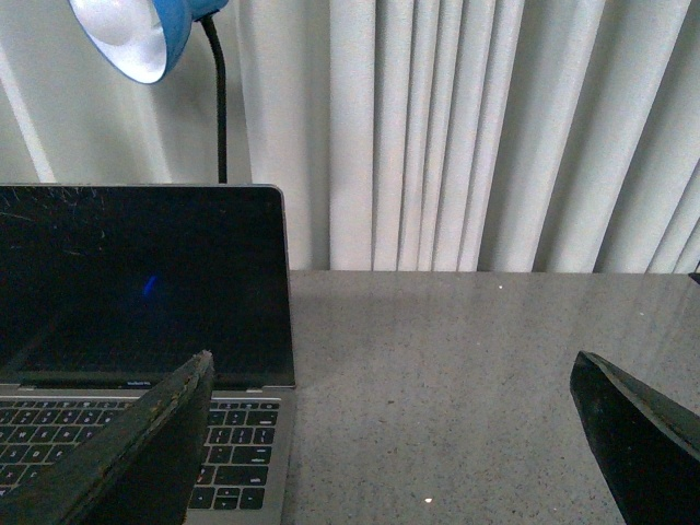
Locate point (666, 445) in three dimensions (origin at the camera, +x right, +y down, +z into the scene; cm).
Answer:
(5.4, 3.1, 7.4)

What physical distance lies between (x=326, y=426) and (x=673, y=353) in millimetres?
406

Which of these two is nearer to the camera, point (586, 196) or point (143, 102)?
point (143, 102)

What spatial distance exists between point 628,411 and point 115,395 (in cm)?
45.9

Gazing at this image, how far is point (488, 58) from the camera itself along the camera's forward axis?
47.7 cm

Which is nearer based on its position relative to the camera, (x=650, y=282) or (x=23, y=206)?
(x=23, y=206)

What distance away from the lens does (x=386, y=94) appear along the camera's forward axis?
1.643 ft

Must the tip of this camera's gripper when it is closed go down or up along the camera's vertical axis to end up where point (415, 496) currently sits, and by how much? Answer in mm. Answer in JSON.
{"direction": "down", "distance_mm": 159}

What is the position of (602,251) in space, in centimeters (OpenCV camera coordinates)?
(38.2, -2.5, 65.7)

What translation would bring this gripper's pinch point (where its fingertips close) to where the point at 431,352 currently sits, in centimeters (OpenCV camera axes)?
(8.3, 7.3, 39.1)

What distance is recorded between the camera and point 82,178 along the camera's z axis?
1.888 ft

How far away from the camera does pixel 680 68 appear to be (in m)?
0.505

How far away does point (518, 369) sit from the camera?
1.542 ft

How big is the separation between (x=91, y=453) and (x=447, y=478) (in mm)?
347

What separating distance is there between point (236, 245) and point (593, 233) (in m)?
0.510

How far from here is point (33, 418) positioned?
0.402 metres

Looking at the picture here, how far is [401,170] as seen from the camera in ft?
1.812

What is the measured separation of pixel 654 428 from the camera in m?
0.076

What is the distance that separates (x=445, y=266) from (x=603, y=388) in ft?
1.837

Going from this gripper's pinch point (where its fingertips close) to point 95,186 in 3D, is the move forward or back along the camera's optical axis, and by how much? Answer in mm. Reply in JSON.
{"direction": "forward", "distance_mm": 206}

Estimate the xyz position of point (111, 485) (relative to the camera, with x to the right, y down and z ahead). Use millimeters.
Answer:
(-36, 32, 64)

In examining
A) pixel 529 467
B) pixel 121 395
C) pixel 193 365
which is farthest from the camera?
pixel 121 395

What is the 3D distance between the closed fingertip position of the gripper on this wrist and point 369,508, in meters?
0.287

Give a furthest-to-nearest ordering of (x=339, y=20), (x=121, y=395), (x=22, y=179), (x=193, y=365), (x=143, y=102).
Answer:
(x=22, y=179) > (x=143, y=102) > (x=339, y=20) > (x=121, y=395) > (x=193, y=365)

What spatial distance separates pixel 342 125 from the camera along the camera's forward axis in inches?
20.72

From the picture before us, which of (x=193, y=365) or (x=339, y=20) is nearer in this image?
(x=193, y=365)

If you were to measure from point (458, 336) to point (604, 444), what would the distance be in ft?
1.431
